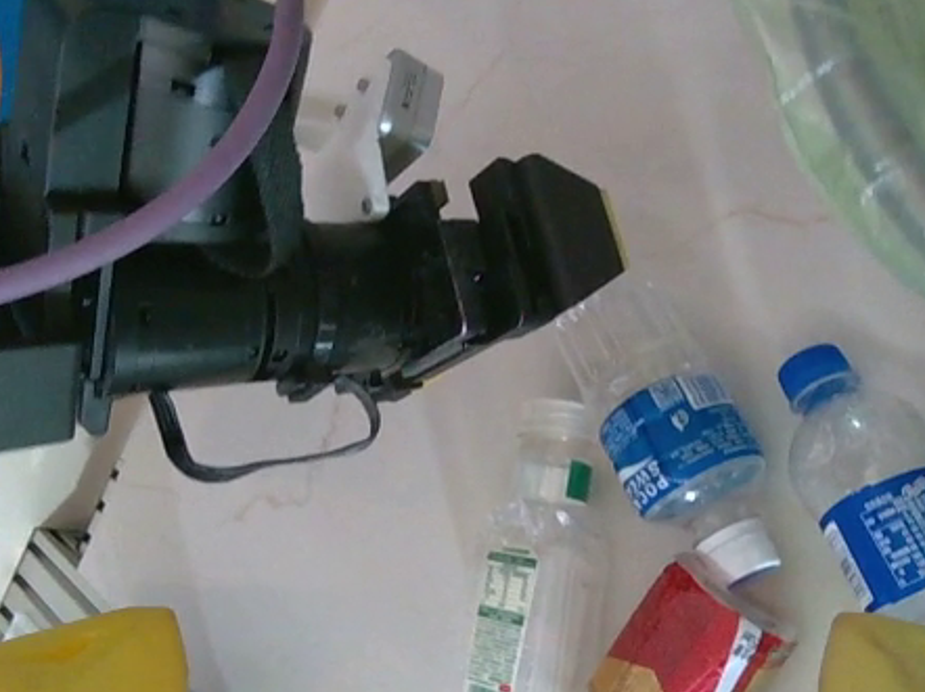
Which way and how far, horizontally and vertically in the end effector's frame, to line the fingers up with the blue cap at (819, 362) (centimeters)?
Aligning the claw with the blue cap at (819, 362) in the end effector's frame takes 13.7 cm right and 8.9 cm down.
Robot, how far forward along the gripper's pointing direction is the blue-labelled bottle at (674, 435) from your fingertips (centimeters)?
I'd say 23.0 cm.
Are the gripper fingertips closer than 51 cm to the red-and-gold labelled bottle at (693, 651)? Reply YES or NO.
YES
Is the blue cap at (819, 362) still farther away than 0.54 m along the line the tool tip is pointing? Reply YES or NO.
NO
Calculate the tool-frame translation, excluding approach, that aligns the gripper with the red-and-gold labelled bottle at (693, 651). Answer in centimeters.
To center the red-and-gold labelled bottle at (693, 651) on the tool axis, the gripper moves 7.8 cm right and 18.0 cm down.
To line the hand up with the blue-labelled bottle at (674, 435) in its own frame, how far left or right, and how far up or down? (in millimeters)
The in-plane displacement from the gripper axis to the blue-labelled bottle at (674, 435) amounts to 74 mm right and 115 mm down.
